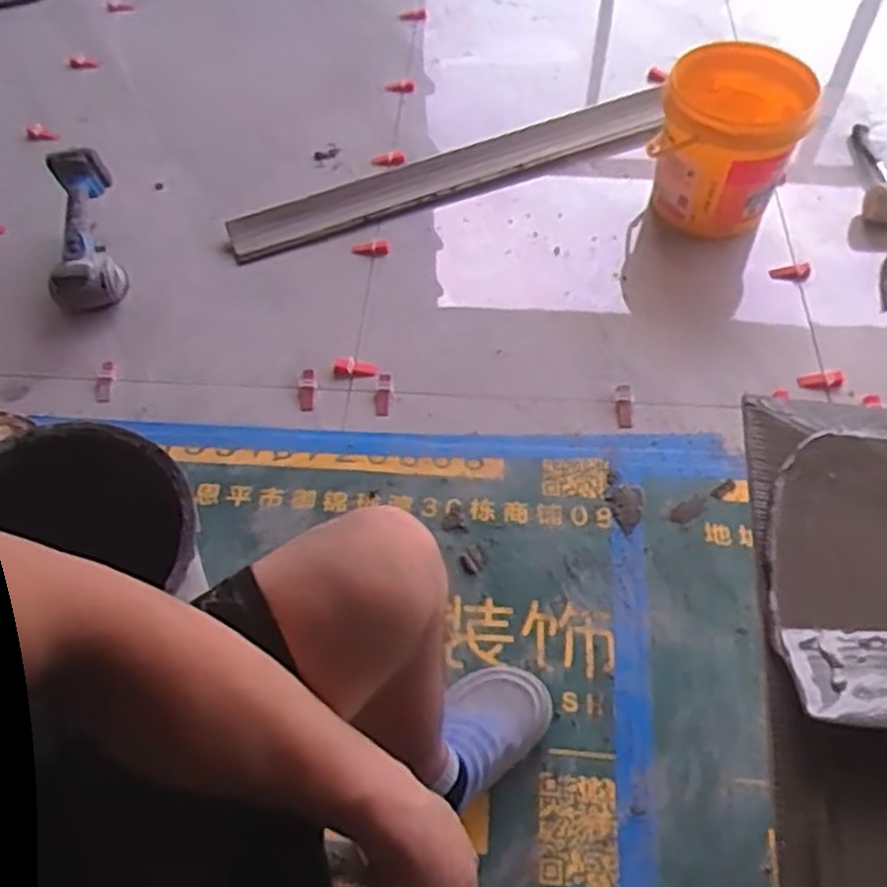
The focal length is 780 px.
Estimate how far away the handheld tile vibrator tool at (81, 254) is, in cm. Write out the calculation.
Edges: (66, 150), (94, 311)
Actual size across the line of sight ≈ 27.3 cm
Size in pixels = √((94 − 66)² + (311 − 150)²) = 163 px
Depth = focal length × actual size / size in pixels = 780 × 27.3 / 163 = 130.6 cm
